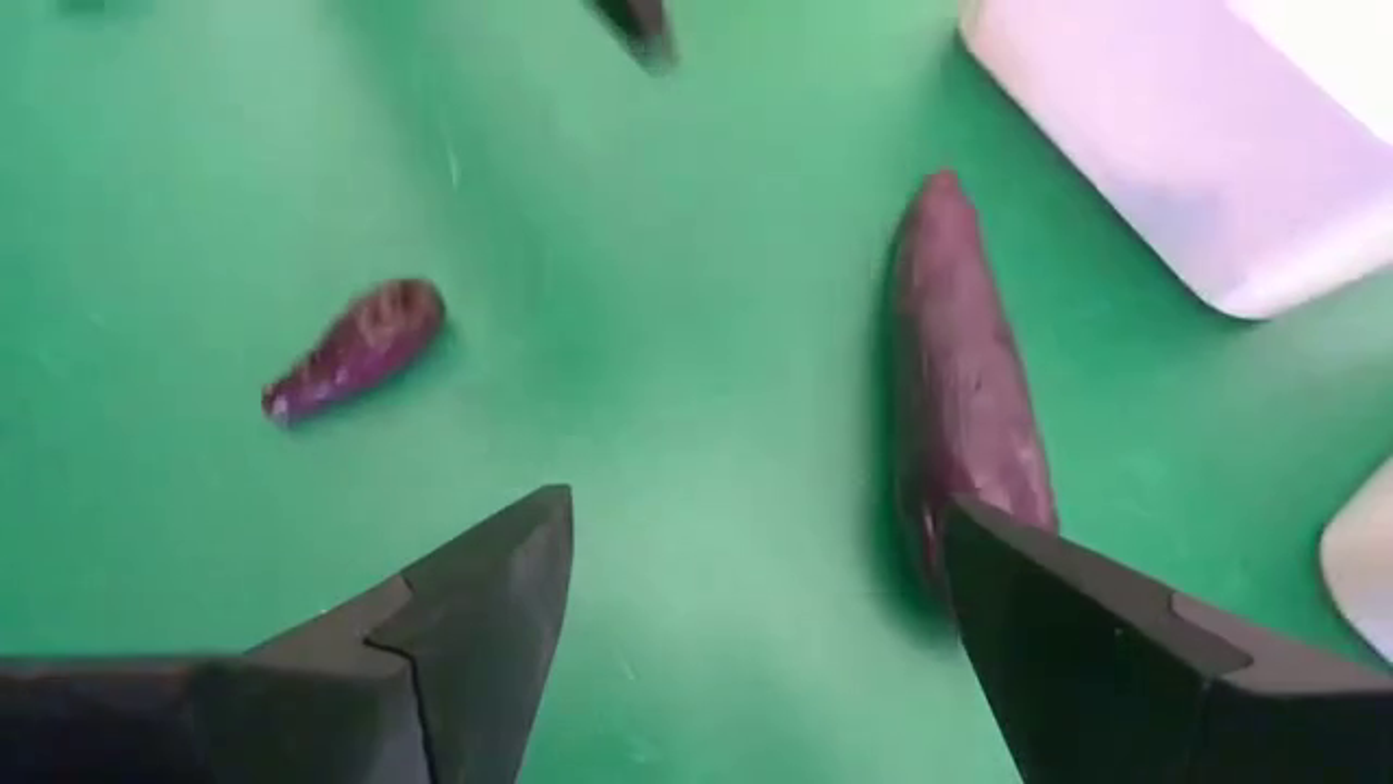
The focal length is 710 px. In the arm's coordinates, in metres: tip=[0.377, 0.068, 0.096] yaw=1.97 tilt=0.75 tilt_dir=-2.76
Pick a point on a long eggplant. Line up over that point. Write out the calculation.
Long eggplant: pixel (965, 417)
Where the gripper would land: (729, 594)
Error right in the image ≈ 0.060 m
Error up in the image ≈ 0.042 m
Image right, in the arm's axes = (cos(yaw), sin(yaw)) = (cos(1.97), sin(1.97)) = (-0.389, 0.921)
Image up, in the arm's axes = (-sin(yaw), cos(yaw)) = (-0.921, -0.389)
Move = error right × image right + error up × image up = 0.060 × (-0.389, 0.921) + 0.042 × (-0.921, -0.389) = (-0.062, 0.039) m
Target = tip + move = (0.377, 0.068) + (-0.062, 0.039) = (0.315, 0.107) m
Distance to move = √((-0.062)² + 0.039²) = 0.073 m
Lined up before the move (within 0.02 m)? 0.073 ≥ 0.02, so no
